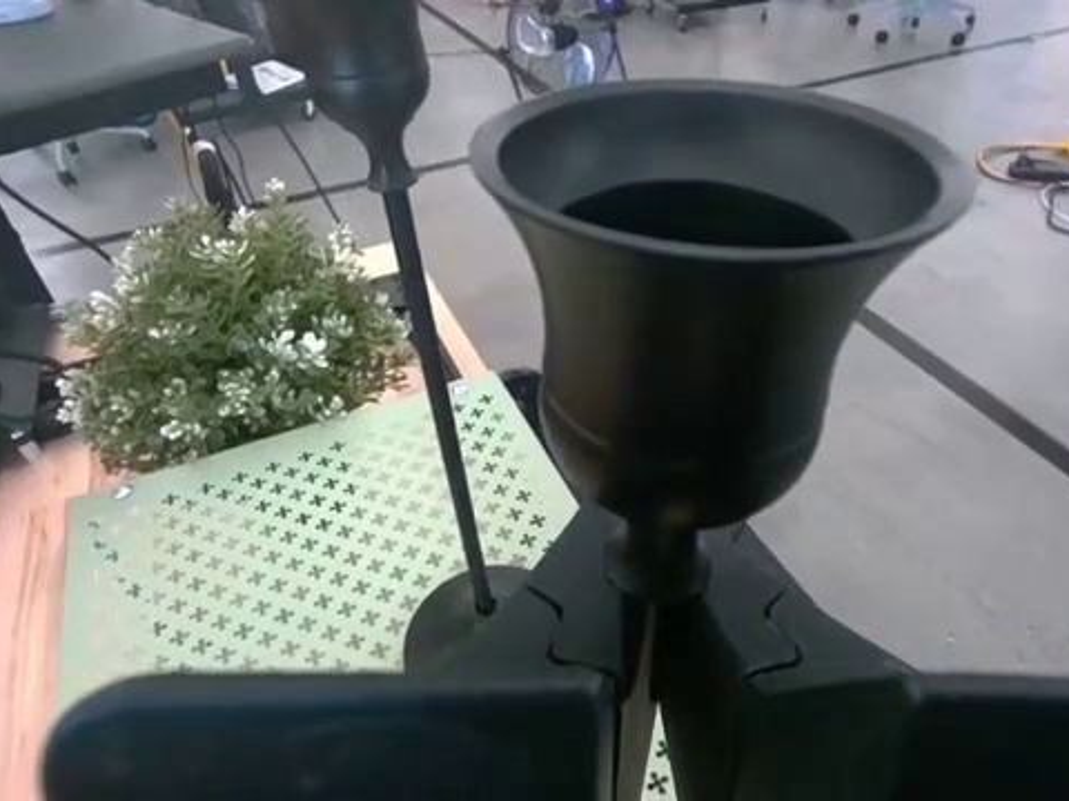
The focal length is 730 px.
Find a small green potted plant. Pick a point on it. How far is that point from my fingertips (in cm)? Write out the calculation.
Where the fingertips would meet: pixel (633, 527), depth ~ 10.9 cm
Small green potted plant: pixel (239, 334), depth ~ 36.9 cm
Ahead = object depth - fingertip depth = 36.9 - 10.9 = 26.0 cm
Right of the fingertips ~ -17.6 cm
Down from the fingertips ~ -5.4 cm
Straight-line distance = sqrt(ahead**2 + right**2 + down**2) = sqrt(26.0**2 + (-17.6)**2 + (-5.4)**2) = 31.9 cm
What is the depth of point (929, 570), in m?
1.428
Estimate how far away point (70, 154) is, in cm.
309.1
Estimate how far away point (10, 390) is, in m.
0.577
